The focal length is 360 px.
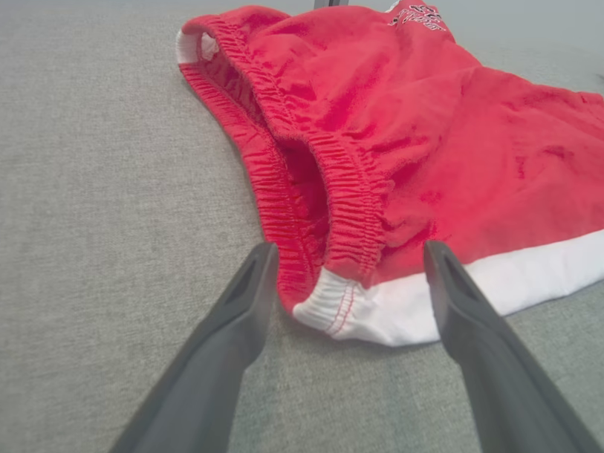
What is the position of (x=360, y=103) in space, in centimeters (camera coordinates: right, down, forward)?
(3.4, -7.2, 21.0)

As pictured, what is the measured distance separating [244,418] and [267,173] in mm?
95

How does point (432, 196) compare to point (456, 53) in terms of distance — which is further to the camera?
point (456, 53)

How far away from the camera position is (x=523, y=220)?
0.169 metres

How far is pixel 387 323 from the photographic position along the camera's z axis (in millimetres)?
127

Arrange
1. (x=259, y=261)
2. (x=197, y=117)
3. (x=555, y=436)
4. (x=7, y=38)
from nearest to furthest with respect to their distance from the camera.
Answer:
(x=555, y=436) < (x=259, y=261) < (x=197, y=117) < (x=7, y=38)

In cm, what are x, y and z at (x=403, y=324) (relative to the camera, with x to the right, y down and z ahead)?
(3.7, 3.6, 13.1)

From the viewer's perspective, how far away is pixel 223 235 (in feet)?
0.522

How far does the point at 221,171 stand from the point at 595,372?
7.63 inches

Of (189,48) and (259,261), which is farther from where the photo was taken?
(189,48)

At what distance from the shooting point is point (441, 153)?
0.650 feet

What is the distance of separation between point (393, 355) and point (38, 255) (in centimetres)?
13.6

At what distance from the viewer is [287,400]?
0.410 ft

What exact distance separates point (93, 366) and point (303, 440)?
0.233ft

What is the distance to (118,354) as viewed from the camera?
0.418 feet

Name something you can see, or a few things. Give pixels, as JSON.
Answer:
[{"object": "cloth", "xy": [446, 128]}]

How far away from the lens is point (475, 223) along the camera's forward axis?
0.536 ft

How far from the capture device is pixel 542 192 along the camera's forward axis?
17.8 centimetres
